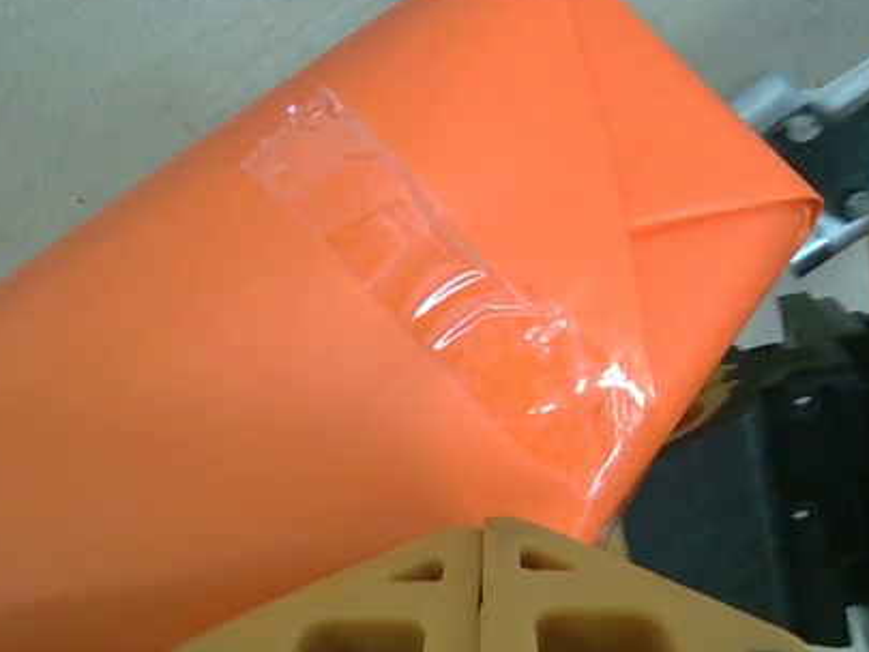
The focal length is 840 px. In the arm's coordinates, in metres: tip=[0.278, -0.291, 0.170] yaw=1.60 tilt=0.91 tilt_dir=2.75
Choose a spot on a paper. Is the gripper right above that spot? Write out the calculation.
Paper: pixel (52, 432)
Where the gripper would land: (214, 555)
Gap right in the image ≈ -0.046 m
Gap up in the image ≈ 0.011 m
Image right, in the arm's axes = (cos(yaw), sin(yaw)) = (cos(1.60), sin(1.60)) = (-0.029, 1.000)
Image up, in the arm's axes = (-sin(yaw), cos(yaw)) = (-1.000, -0.029)
Move = gap right × image right + gap up × image up = -0.046 × (-0.029, 1.000) + 0.011 × (-1.000, -0.029) = (-0.010, -0.046) m
New position = tip + move = (0.278, -0.291) + (-0.010, -0.046) = (0.268, -0.337) m
Distance to move = √((-0.010)² + (-0.046)²) = 0.047 m
Lined up (within 0.02 m)? 0.047 ≥ 0.02, so no
